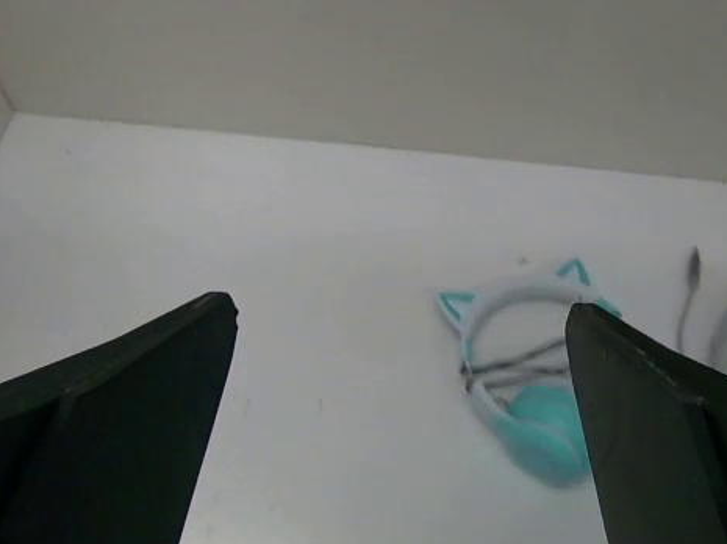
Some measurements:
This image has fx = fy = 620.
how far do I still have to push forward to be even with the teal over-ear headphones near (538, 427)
About 120 mm.
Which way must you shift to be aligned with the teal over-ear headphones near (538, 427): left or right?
Right.
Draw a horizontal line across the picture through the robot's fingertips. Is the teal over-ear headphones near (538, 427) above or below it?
Below.
